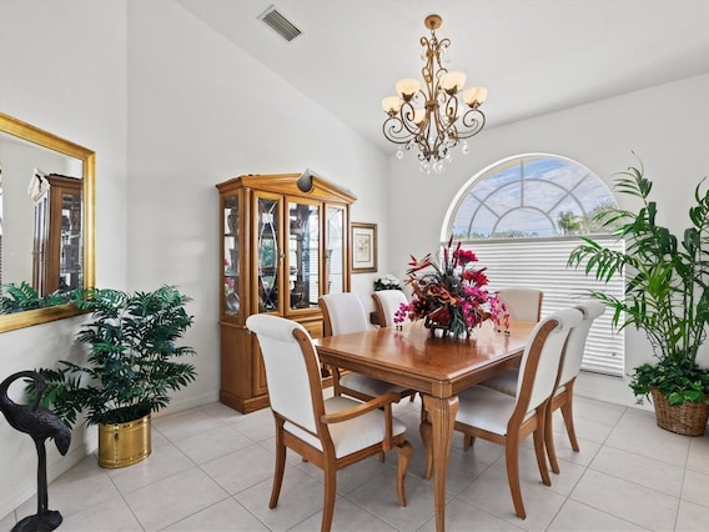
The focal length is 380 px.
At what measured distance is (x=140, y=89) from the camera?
2979 mm

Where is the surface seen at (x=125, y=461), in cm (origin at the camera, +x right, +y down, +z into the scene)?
(-142, 121, 232)

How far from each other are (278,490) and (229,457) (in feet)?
2.28

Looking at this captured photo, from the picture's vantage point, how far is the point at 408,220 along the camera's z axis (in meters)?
5.00

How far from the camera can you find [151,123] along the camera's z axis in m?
3.05

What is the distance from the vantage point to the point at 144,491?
6.84 ft

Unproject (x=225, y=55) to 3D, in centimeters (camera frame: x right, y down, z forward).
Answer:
(-119, -193, 347)

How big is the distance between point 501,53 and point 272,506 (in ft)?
11.4

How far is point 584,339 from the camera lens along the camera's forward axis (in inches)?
95.7

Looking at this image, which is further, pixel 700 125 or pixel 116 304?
pixel 700 125

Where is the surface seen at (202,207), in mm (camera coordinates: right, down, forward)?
(-1352, -514, 3348)

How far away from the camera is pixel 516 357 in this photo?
2.17m

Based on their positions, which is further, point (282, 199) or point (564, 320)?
point (282, 199)

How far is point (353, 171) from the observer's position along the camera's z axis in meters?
4.77

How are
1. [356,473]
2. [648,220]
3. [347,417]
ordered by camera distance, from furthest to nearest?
[648,220] → [356,473] → [347,417]

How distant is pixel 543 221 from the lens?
4045 millimetres

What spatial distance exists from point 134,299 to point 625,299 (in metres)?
3.92

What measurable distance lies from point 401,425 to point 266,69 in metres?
3.49

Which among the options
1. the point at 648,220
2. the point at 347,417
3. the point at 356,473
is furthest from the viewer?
the point at 648,220

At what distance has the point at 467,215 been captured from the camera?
4.61 m

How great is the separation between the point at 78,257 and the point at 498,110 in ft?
12.6

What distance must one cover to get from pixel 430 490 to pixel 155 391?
5.64 ft

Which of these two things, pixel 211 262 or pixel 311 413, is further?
pixel 211 262
